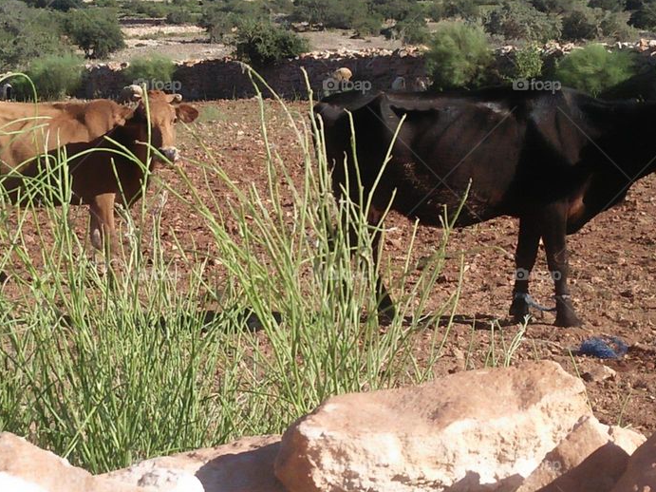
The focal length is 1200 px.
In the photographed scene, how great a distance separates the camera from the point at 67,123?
8.80m

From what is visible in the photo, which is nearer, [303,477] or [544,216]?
[303,477]

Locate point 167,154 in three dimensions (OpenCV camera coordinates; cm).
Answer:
(-100, -57, 744)

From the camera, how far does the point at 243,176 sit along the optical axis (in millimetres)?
10525

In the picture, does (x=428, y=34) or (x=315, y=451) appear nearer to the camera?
(x=315, y=451)

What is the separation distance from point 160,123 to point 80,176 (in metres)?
0.80

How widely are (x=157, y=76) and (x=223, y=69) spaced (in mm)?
1143

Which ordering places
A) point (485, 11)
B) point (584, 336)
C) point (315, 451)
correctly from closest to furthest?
point (315, 451), point (584, 336), point (485, 11)

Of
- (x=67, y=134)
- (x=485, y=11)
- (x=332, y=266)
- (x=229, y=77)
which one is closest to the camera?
(x=332, y=266)

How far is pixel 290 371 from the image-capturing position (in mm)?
3318

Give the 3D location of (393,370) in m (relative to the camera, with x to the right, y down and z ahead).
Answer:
(0.19, 0.37, 3.52)

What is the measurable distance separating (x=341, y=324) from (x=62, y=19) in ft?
131

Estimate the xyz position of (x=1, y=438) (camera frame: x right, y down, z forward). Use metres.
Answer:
(-0.51, 0.30, 1.85)

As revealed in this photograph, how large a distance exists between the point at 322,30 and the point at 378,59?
24229 mm

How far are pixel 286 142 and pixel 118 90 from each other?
9458 millimetres

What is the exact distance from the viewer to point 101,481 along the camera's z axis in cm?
178

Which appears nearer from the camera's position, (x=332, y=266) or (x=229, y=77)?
(x=332, y=266)

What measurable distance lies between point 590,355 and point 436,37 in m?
12.2

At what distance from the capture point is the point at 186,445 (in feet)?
9.93

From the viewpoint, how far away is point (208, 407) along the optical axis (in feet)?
10.8

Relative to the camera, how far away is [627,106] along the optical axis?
23.5 feet

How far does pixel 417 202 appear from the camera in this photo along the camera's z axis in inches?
271

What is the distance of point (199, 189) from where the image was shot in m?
10.2
